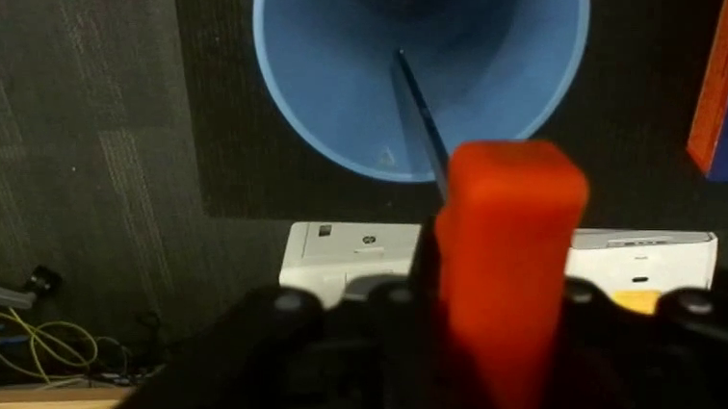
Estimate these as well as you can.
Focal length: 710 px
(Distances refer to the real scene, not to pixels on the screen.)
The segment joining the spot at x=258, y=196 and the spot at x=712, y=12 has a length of 22.6cm.
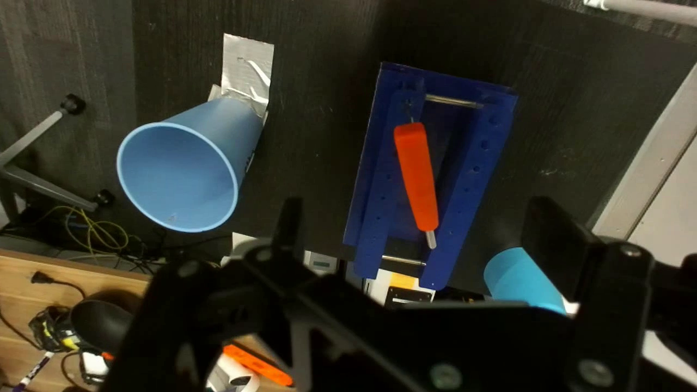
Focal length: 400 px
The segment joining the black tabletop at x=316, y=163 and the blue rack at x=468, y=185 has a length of 17.1cm.
